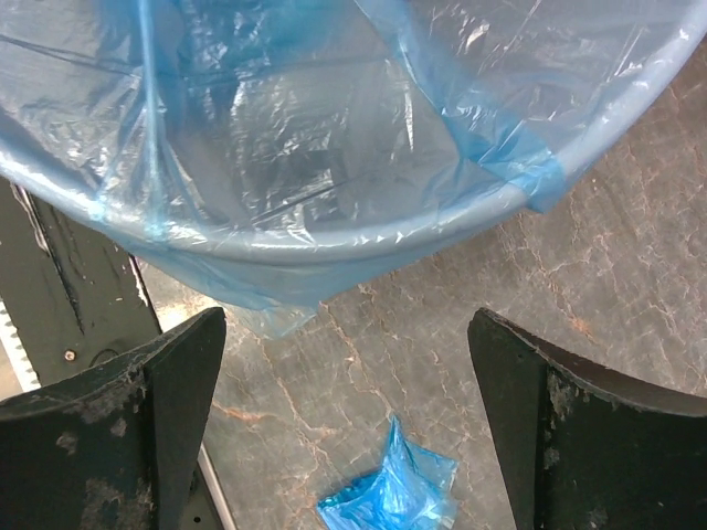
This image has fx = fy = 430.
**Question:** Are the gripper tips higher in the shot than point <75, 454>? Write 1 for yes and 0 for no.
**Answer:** 1

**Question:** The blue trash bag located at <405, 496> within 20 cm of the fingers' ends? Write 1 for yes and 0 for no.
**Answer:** 0

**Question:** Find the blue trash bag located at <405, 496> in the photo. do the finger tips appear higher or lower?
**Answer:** higher

